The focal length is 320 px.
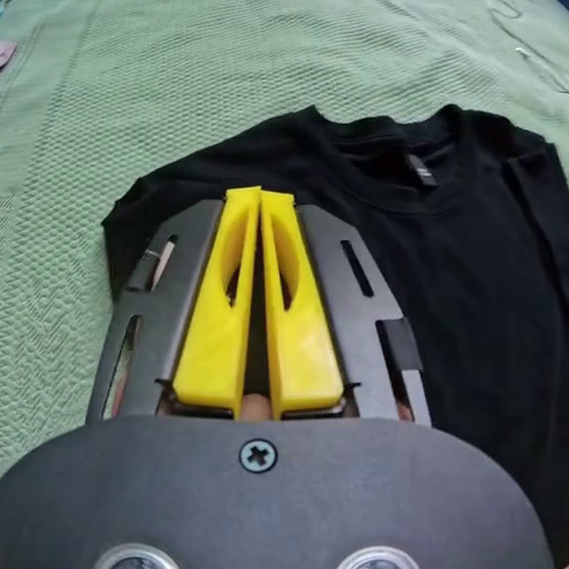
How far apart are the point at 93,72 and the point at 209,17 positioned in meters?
0.174

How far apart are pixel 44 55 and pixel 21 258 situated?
11.08 inches

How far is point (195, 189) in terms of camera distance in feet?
0.762

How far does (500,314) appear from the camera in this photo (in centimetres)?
26.6

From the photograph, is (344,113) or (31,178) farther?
(344,113)

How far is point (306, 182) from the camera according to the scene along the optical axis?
0.840 ft

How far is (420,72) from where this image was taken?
0.339 metres

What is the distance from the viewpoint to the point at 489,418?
0.804ft

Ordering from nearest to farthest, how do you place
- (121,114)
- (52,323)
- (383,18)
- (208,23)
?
(52,323) → (121,114) → (208,23) → (383,18)

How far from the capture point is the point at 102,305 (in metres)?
0.223

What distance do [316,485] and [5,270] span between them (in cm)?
29.0

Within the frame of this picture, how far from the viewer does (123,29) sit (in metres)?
0.296

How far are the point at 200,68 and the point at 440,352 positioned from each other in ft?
1.206

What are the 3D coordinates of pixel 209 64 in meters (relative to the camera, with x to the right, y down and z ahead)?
(-0.082, -0.241, 0.297)

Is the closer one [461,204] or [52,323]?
[52,323]

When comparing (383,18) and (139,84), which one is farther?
(383,18)

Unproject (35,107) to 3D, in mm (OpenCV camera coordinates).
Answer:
(-274, -179, 248)

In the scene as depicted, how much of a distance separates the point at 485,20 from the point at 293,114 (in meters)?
0.654

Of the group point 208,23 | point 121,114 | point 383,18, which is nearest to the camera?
point 121,114

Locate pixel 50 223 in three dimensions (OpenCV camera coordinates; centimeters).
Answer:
(-20.1, -4.3, 22.9)

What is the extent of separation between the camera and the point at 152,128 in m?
0.268

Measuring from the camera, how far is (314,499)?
0.050 m

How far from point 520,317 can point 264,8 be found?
49.2 cm
